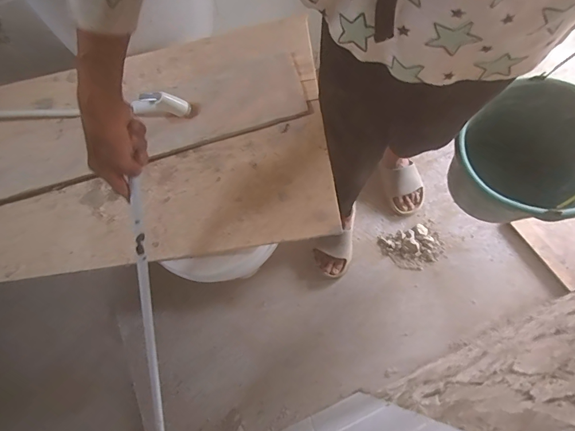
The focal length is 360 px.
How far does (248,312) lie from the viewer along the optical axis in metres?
1.00

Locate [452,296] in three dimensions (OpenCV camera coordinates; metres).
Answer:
(0.454, 0.224, 1.005)

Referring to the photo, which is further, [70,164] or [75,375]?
[75,375]

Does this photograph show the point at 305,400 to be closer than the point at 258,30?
No

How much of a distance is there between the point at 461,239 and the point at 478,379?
1.921ft

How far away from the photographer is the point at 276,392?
930mm

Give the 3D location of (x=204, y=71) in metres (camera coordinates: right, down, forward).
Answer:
(-0.166, -0.288, 0.716)

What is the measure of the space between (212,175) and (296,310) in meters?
0.51

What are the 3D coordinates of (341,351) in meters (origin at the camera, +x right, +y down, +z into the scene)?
(0.144, 0.361, 0.962)

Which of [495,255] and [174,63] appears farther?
[495,255]

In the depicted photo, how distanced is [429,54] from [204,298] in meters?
0.81

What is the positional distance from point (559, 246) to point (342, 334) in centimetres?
67.8

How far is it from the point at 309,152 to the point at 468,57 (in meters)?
0.28

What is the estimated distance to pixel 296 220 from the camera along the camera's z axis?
2.008 feet

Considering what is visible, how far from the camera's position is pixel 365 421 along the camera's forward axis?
0.59m

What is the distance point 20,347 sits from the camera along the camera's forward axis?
1.00 m

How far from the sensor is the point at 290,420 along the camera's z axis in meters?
0.90

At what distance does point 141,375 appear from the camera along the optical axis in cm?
94.7

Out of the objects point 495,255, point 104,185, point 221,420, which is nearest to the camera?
point 104,185

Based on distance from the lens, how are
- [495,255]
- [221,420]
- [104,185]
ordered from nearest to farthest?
[104,185], [221,420], [495,255]

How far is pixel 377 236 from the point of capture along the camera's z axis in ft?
3.58

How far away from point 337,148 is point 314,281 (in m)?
0.51

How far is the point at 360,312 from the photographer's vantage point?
1.00 metres
